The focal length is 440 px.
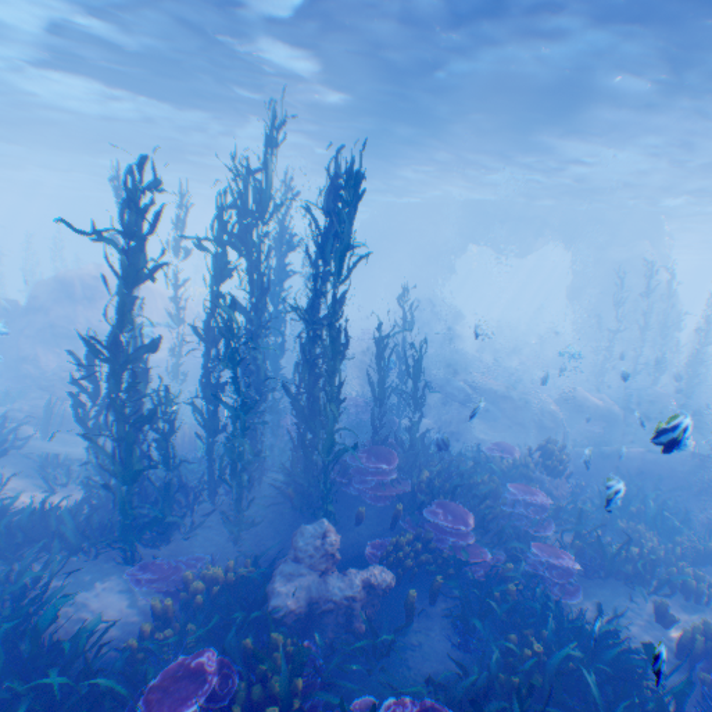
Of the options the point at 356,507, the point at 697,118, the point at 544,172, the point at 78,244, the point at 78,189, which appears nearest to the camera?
the point at 356,507

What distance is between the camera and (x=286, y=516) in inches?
386

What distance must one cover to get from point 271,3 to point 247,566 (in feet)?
45.1

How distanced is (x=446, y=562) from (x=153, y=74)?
773 inches

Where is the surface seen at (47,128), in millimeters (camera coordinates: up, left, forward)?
(12514, 16997, 27289)

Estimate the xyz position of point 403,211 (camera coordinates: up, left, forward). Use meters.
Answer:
(11.84, -4.12, 37.83)

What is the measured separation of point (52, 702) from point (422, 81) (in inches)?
715

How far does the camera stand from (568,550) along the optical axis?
9.22 m

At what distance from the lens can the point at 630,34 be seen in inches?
458

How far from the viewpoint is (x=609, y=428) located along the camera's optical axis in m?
18.8

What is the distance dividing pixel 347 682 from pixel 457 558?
323 centimetres

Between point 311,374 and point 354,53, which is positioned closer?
point 311,374

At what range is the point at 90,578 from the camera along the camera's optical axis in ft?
26.5

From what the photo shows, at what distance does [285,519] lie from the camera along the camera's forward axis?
31.9 ft

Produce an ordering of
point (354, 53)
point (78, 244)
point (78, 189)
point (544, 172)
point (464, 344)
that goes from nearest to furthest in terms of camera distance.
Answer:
point (354, 53)
point (544, 172)
point (464, 344)
point (78, 189)
point (78, 244)

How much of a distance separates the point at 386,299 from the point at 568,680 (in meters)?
35.2

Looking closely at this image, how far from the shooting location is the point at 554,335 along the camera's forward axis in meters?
39.1

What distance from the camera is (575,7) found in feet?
35.9

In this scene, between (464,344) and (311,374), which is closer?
(311,374)

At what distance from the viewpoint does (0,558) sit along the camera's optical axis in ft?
25.1

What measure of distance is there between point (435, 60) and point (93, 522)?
51.0ft

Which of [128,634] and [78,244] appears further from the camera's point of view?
[78,244]

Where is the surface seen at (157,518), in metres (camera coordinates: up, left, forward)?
(-3.04, 3.63, 8.30)
